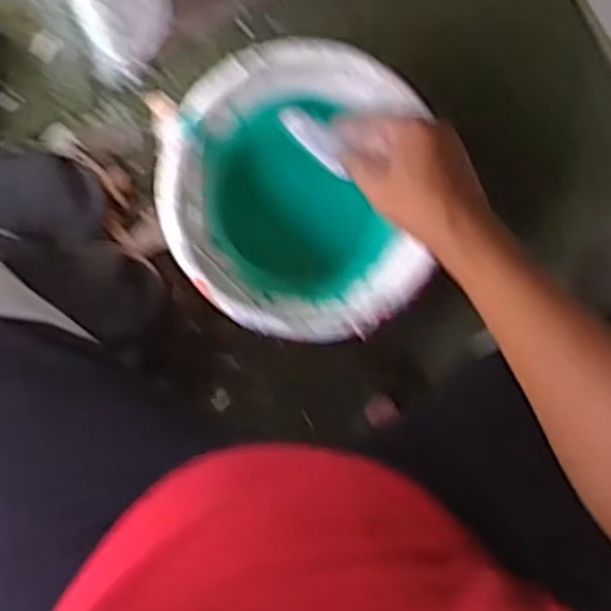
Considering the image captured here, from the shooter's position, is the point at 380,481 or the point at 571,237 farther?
the point at 571,237

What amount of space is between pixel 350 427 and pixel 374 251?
19.8 cm

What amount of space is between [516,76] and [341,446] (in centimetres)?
43.6

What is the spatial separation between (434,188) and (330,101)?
20.9 cm

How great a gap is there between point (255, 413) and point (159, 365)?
0.386ft

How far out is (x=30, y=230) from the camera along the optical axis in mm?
766

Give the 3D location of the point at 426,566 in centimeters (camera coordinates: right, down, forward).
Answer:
(5.8, 12.6, 38.8)

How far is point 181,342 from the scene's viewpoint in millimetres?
830

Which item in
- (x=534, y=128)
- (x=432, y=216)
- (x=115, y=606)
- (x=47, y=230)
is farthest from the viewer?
(x=534, y=128)

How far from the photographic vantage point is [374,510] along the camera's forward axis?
0.435 m

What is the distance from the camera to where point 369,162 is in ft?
1.927

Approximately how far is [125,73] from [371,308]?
1.155 feet

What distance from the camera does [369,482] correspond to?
466mm

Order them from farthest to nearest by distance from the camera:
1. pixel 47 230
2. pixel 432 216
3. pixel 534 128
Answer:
pixel 534 128 → pixel 47 230 → pixel 432 216

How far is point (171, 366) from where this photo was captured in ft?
2.703

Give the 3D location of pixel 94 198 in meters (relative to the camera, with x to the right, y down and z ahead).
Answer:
(-0.211, -0.106, 0.780)

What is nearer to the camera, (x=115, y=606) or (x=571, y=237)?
(x=115, y=606)

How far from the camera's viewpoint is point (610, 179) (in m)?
0.857

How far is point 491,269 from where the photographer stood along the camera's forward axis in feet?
1.700

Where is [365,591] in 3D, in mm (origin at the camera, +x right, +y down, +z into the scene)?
(28, 134, 375)

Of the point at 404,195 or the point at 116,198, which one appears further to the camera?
the point at 116,198

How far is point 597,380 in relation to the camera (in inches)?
18.62

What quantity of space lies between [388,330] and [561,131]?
0.281 meters
